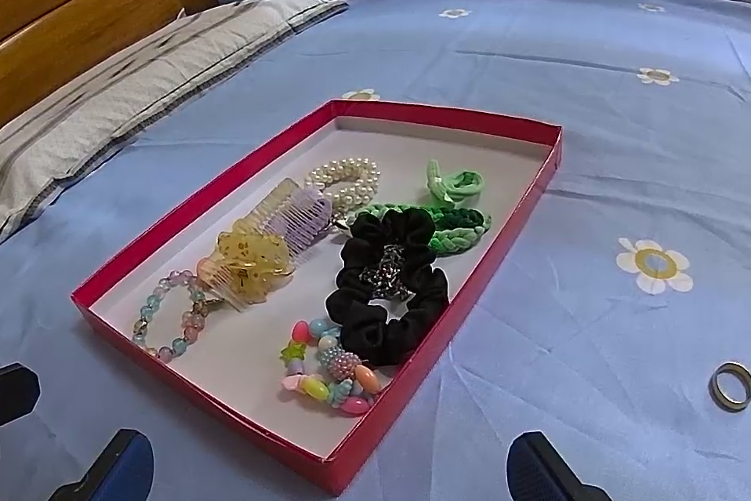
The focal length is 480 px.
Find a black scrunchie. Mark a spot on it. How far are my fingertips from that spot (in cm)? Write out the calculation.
Where the fingertips would meet: at (331, 434), depth: about 12.9 cm
Black scrunchie: at (379, 338), depth: about 21.1 cm
Ahead = object depth - fingertip depth = 21.1 - 12.9 = 8.2 cm
Right of the fingertips: about 2.2 cm
Down from the fingertips: about -2.0 cm
Distance = sqrt(ahead^2 + right^2 + down^2) = sqrt(8.2^2 + 2.2^2 + (-2.0)^2) = 8.7 cm
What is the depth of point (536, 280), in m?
0.237
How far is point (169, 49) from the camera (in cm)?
65.2
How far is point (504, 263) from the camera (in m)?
0.252
